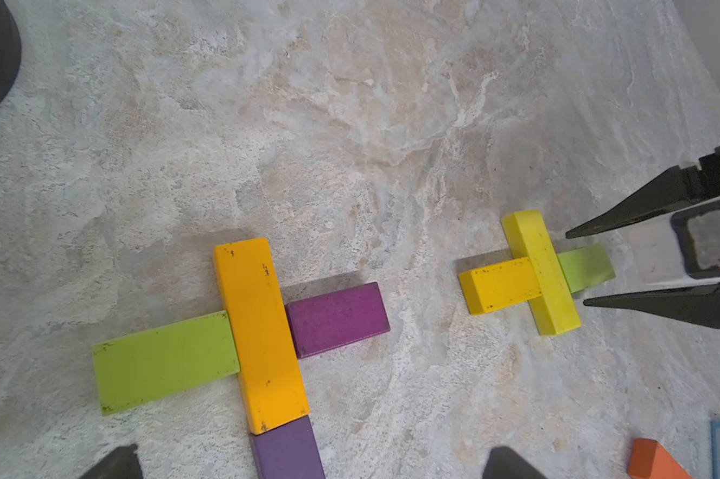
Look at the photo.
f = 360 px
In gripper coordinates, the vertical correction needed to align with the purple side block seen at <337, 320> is 3cm down.
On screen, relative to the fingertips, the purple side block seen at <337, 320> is higher.
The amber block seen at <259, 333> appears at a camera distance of 18cm.
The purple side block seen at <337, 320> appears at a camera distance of 20cm.
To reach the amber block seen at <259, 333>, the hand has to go left.
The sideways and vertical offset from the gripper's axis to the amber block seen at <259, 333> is 3cm left and 3cm down.
